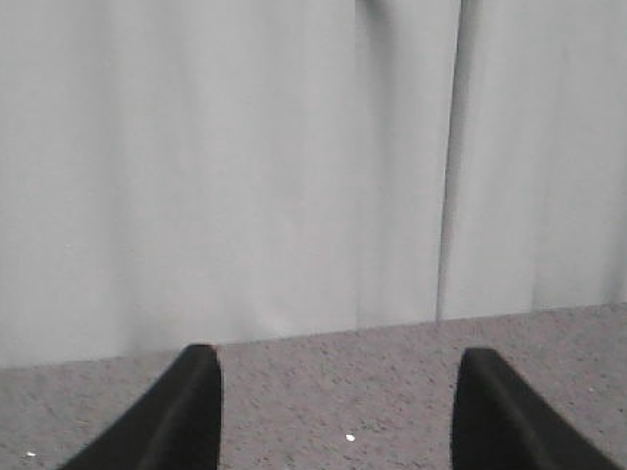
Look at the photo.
farthest of the point at <364, 41> and the point at <556, 197>: point at <556, 197>
the point at <448, 172> vs the point at <281, 64> nearer camera: point at <281, 64>
nearest to cam (the point at <253, 2>|the point at <290, 211>): point at <253, 2>
the point at <54, 264> camera distance (millimeters): 512
